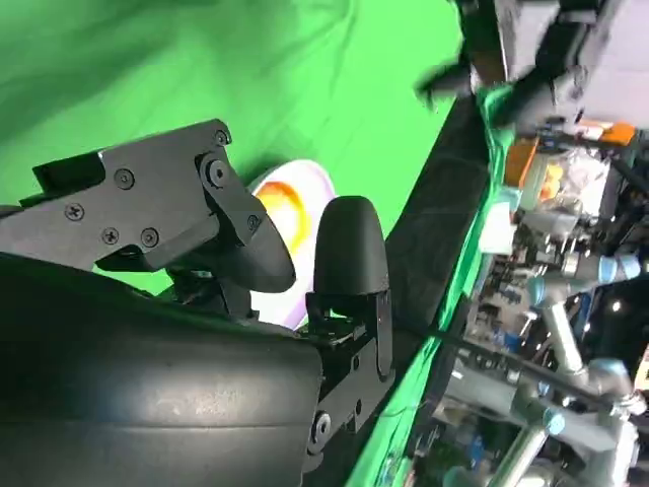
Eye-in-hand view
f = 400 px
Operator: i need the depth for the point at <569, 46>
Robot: 21.8 centimeters from the camera.
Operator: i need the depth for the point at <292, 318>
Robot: 42.6 centimeters from the camera.
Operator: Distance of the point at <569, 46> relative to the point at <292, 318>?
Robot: I get 33.0 centimeters.
